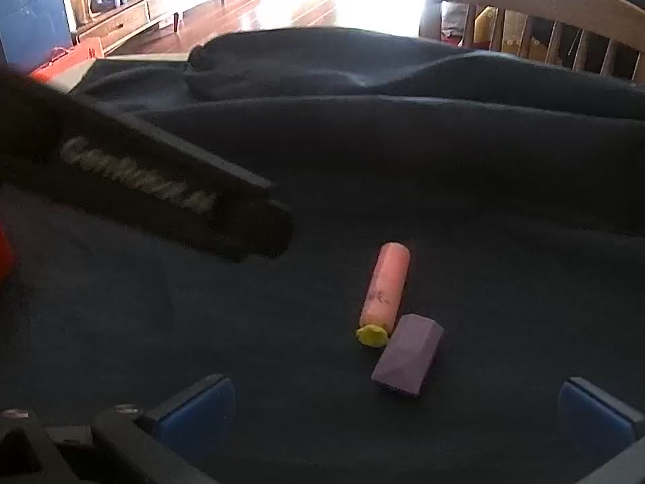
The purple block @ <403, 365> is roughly 0.9in across.
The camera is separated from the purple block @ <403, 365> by 8.7in.
